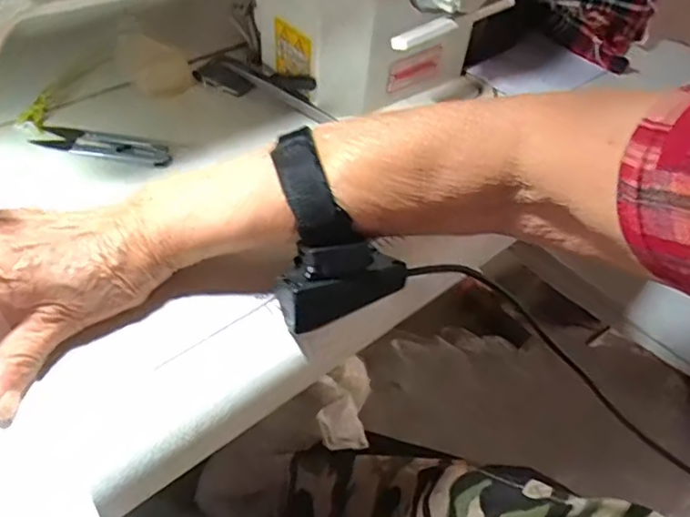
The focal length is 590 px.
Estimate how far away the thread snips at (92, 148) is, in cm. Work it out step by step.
Opposite edges: (29, 139), (170, 162)
Physical size ≈ 10.0 cm
Size in the image = √((170 - 29)² + (162 - 139)²) = 143 px
Distance = focal length × physical size / size in the image = 590 × 10.0 / 143 = 41.3 cm
